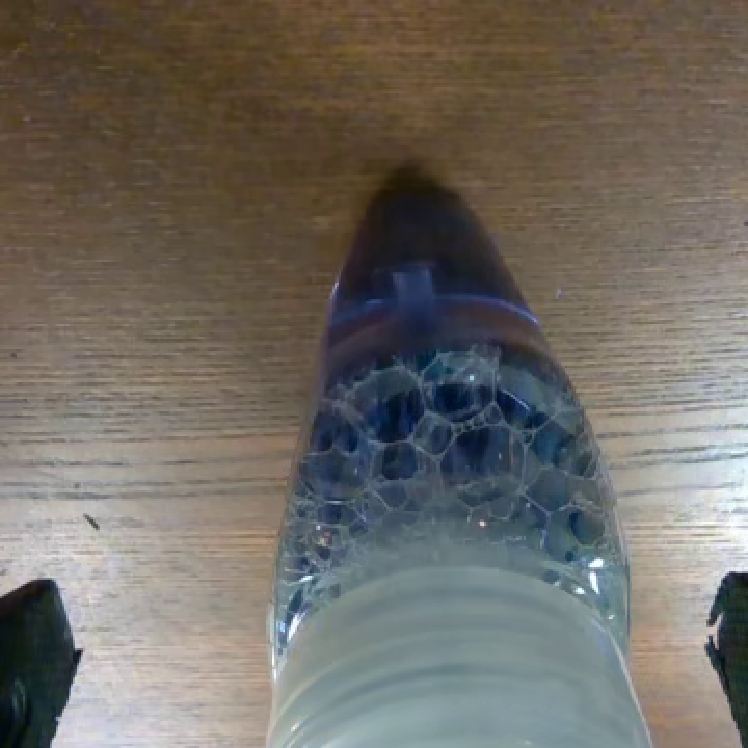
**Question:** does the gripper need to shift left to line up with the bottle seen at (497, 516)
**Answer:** No

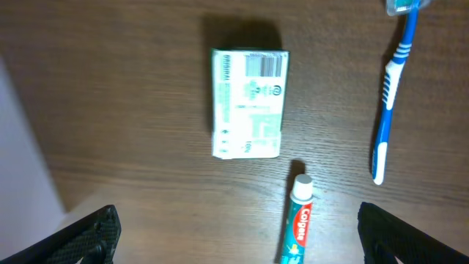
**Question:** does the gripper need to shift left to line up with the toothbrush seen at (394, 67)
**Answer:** No

